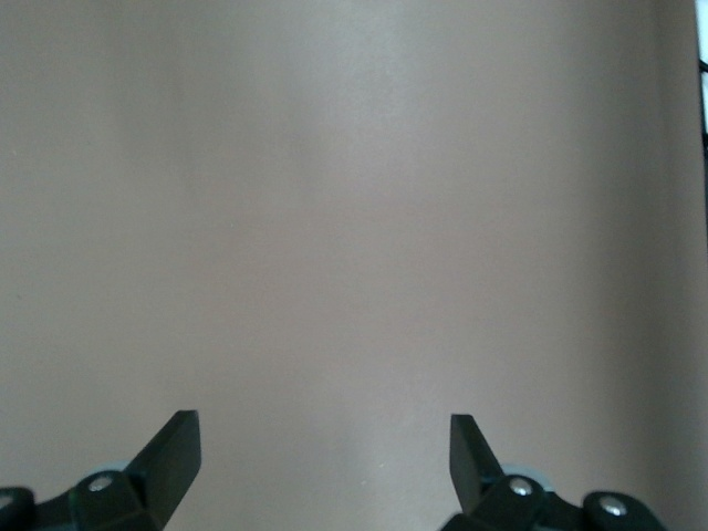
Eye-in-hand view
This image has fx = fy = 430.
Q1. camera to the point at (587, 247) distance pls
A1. 411 millimeters

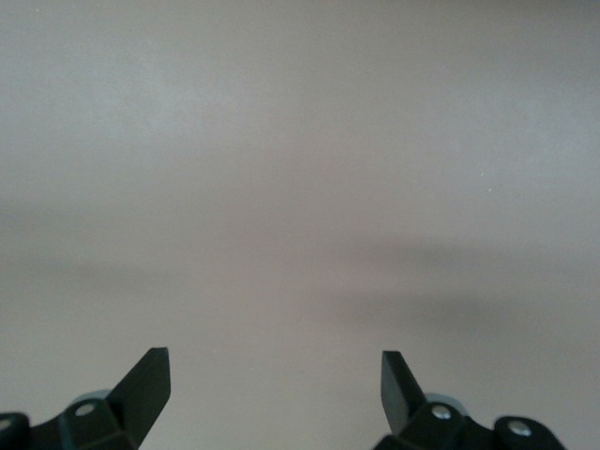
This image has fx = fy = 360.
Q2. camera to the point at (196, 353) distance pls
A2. 522 millimeters

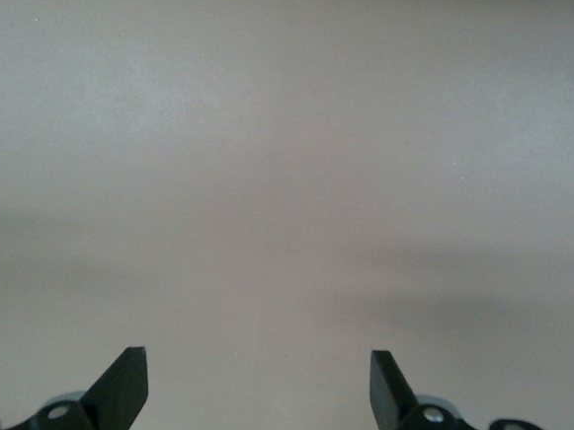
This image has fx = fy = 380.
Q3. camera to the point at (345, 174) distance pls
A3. 529 millimeters

